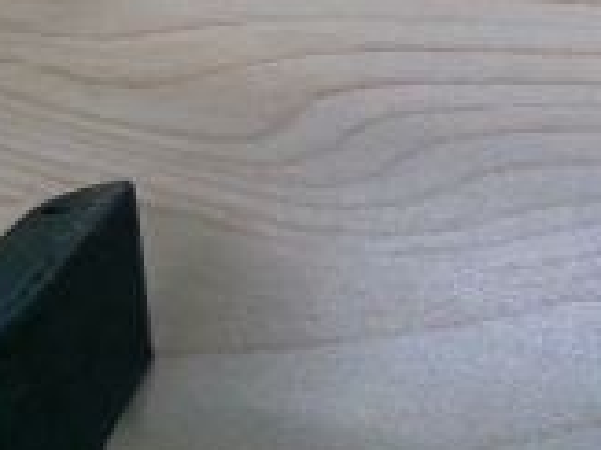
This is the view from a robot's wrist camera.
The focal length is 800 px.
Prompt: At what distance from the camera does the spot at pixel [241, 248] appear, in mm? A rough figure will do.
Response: 110 millimetres

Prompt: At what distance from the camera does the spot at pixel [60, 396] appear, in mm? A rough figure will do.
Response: 74 millimetres

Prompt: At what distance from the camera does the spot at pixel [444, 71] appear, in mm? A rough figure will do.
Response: 121 millimetres

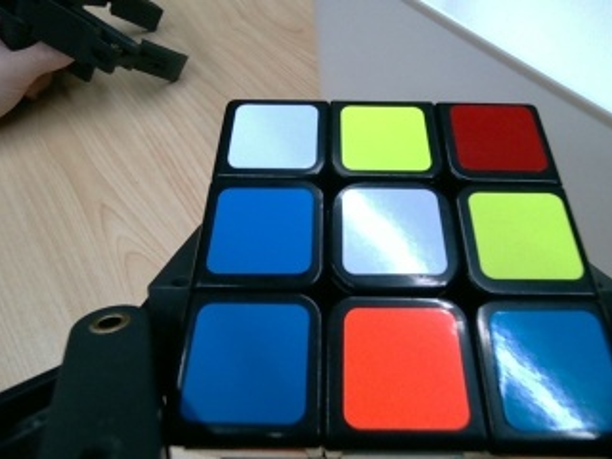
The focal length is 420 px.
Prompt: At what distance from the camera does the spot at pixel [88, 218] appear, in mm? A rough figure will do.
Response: 293 millimetres

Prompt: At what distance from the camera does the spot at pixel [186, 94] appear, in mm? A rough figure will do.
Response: 351 millimetres

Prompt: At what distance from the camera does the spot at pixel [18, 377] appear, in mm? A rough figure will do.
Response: 239 millimetres

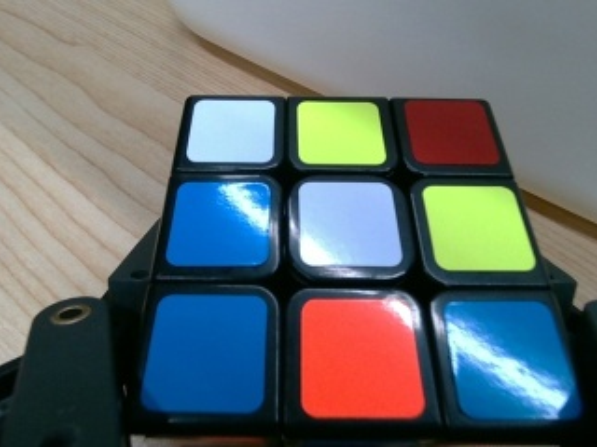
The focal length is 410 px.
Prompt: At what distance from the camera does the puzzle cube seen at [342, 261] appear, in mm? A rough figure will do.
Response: 54 millimetres

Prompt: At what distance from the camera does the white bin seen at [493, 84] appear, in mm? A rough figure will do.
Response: 101 millimetres

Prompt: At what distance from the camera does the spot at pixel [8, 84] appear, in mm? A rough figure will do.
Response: 153 millimetres

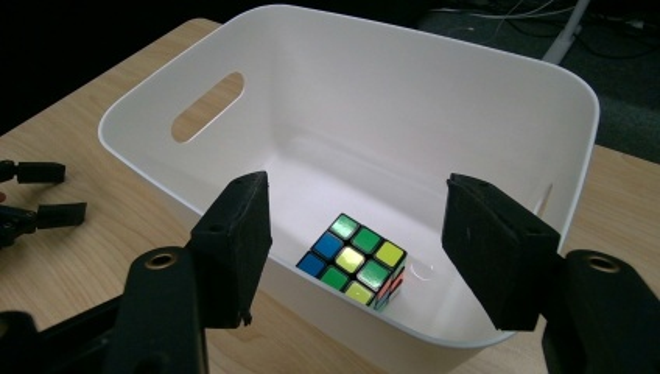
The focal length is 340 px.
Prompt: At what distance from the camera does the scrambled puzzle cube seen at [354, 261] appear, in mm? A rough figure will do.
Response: 228 millimetres

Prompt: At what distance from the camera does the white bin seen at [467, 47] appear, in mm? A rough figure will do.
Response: 217 millimetres

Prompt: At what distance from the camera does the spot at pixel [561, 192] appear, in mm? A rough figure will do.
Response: 170 millimetres

